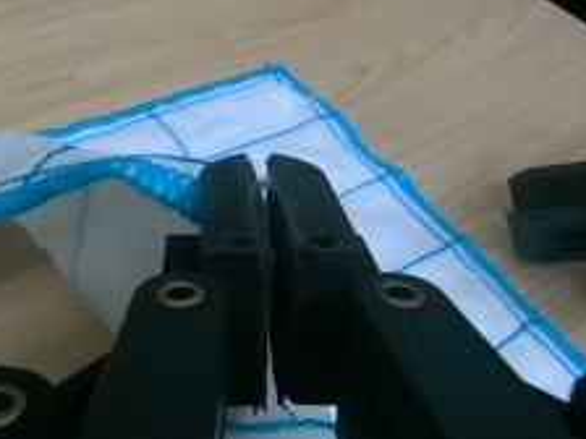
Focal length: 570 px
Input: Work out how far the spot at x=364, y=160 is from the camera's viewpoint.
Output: About 29.7 centimeters.
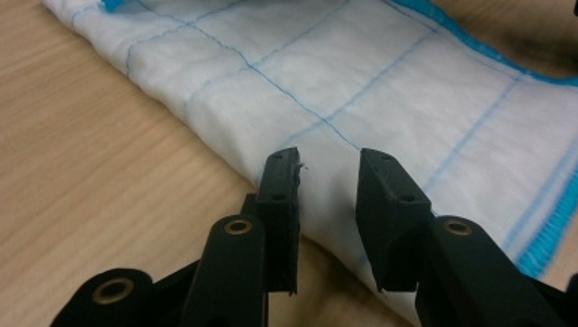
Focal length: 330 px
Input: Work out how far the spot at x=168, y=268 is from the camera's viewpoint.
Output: About 11.2 centimeters.
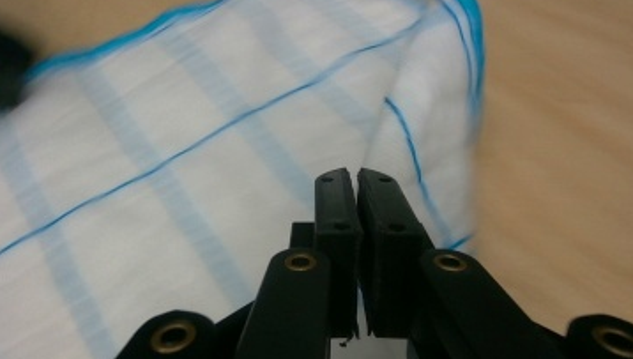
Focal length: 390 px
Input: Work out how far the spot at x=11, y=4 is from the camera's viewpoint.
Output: About 23.3 centimeters.
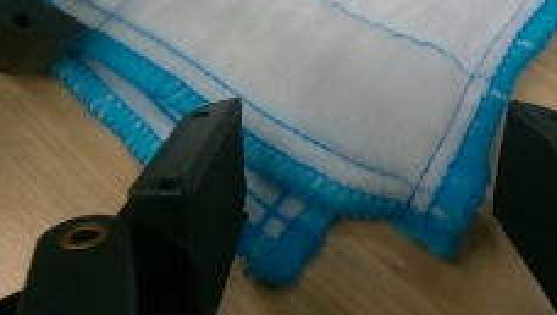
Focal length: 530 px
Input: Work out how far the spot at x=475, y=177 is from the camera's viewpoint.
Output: About 10.0 centimeters.
